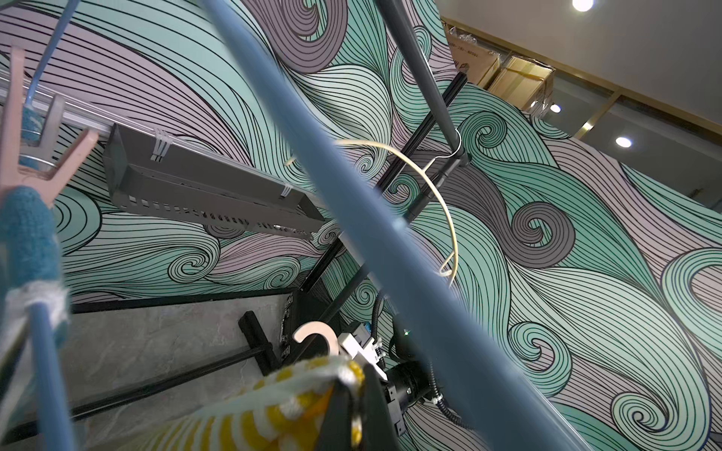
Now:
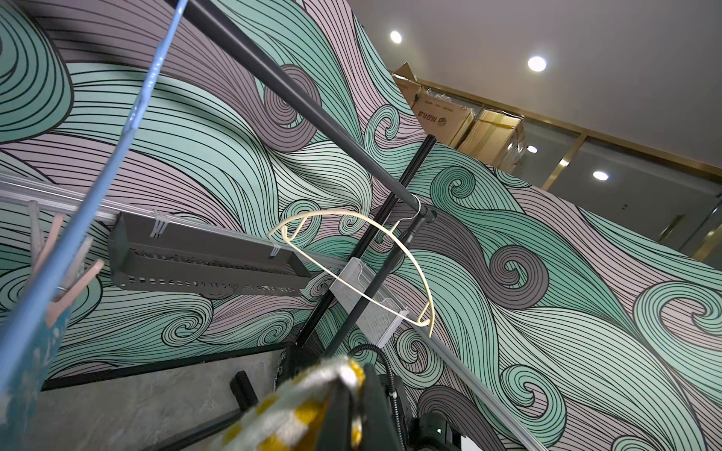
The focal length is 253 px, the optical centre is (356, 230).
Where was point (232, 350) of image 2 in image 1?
[239, 291]
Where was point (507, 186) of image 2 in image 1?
[543, 136]
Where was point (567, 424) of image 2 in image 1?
[570, 378]
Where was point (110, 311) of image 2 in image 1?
[112, 241]
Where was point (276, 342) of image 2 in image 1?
[282, 287]
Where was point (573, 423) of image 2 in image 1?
[577, 378]
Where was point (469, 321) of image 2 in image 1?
[483, 277]
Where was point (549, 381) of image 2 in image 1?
[558, 338]
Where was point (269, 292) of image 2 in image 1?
[279, 232]
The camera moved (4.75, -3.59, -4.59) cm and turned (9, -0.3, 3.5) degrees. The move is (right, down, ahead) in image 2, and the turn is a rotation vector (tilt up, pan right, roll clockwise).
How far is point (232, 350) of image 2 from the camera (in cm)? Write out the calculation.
Match in image 1: (239, 291)
Lens distortion: small, but non-square pixels can throw off triangulation
Depth by eye ~ 85.9 cm
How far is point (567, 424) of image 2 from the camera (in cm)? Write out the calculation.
Match in image 1: (570, 378)
Lens distortion: small, but non-square pixels can throw off triangulation
Depth by eye ~ 60.8 cm
